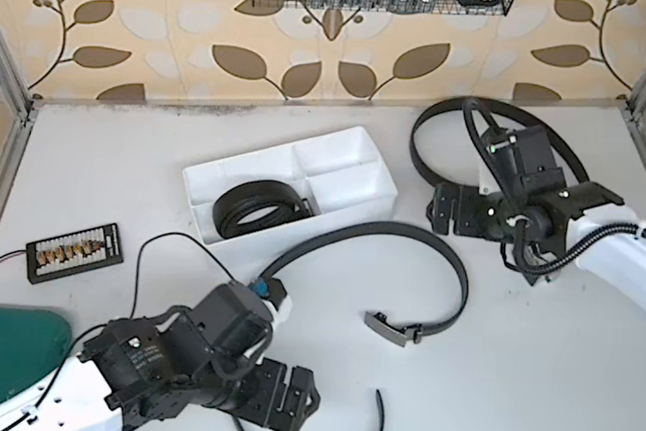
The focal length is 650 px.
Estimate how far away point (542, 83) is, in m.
1.237
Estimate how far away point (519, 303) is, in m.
0.968
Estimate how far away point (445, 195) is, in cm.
83.7
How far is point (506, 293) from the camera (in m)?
0.981
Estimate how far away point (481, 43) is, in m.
1.158
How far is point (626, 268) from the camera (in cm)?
57.2
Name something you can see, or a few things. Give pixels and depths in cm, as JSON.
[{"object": "black belt front loop", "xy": [234, 211], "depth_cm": 95.2}, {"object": "white divided storage tray", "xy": [341, 172], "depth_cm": 104.5}, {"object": "black bit holder box", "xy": [77, 251], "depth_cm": 100.3}]
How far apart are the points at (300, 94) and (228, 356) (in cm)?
74.6
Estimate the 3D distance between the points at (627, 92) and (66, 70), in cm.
106.8
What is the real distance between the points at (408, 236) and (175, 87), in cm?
52.8
